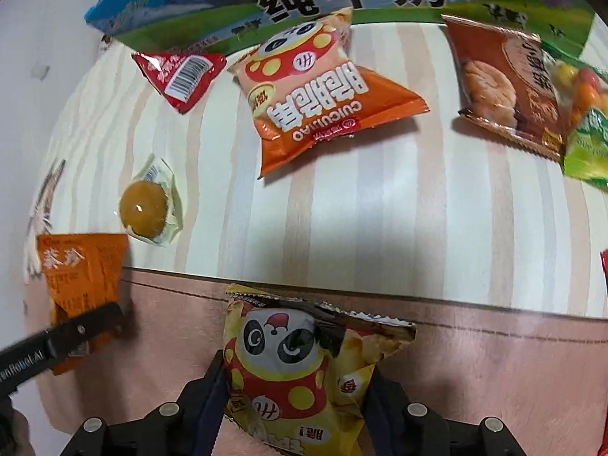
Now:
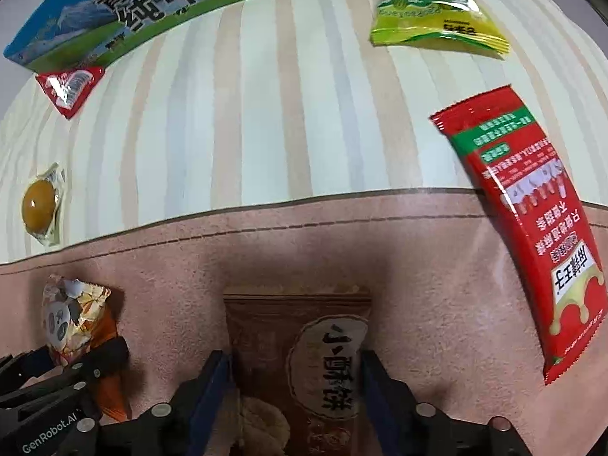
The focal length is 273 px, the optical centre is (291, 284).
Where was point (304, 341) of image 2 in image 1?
hidden
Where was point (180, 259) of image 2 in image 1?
hidden
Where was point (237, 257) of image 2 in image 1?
[429, 349]
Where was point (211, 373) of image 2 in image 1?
on the gripper
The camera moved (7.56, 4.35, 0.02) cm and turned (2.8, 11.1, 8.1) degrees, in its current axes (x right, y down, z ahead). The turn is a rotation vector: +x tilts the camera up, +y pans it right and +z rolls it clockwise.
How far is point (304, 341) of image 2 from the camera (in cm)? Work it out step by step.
Match in image 1: hidden, so can't triangulate
Depth by eye ≈ 11.5 cm
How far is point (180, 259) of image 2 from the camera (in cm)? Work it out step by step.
Match in image 1: hidden, so can't triangulate
Depth by eye ≈ 13.8 cm
